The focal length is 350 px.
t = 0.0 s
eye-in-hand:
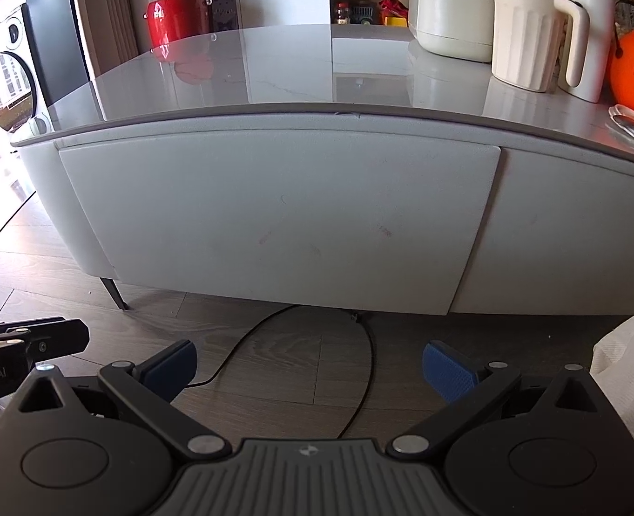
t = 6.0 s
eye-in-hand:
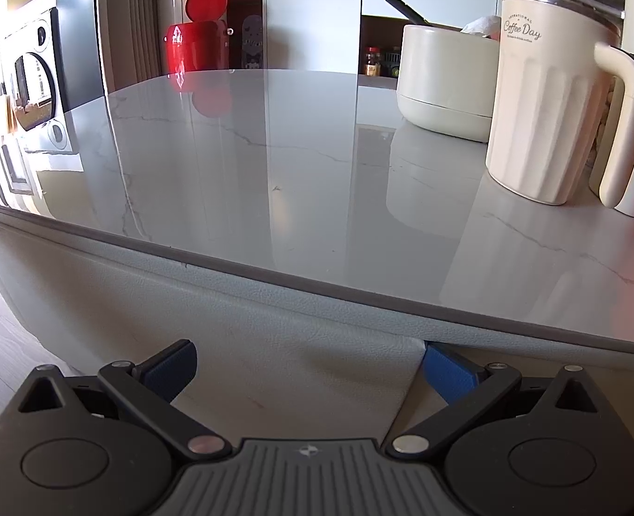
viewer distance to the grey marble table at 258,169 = 23.0 centimeters
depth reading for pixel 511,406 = 7.6 centimeters
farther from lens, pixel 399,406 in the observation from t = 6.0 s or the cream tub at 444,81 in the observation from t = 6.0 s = The cream tub at 444,81 in the observation from t = 6.0 s
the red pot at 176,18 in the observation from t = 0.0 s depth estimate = 110.2 centimeters
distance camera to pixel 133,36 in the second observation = 118.8 centimeters
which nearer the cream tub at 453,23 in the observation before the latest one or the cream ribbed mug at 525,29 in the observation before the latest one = The cream ribbed mug
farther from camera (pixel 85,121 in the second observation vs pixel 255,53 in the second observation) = Pixel 255,53 in the second observation
